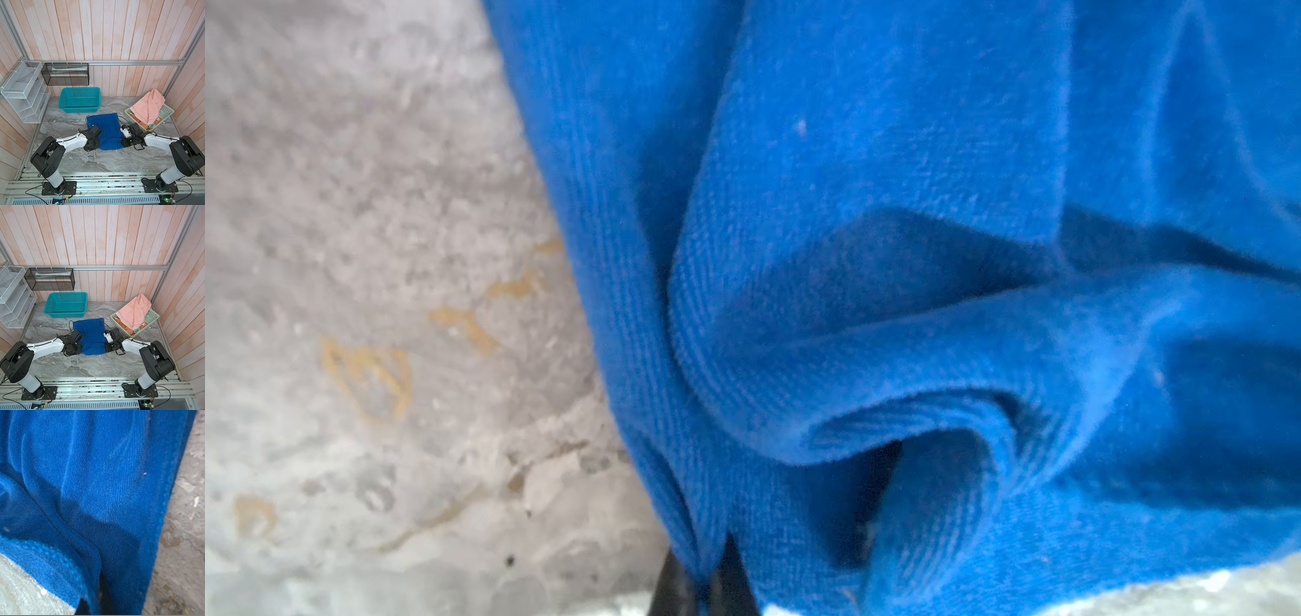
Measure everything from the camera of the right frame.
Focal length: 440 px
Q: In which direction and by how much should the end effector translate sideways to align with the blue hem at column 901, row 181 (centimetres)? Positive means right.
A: +3
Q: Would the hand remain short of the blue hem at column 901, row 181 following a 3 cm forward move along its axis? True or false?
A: False.
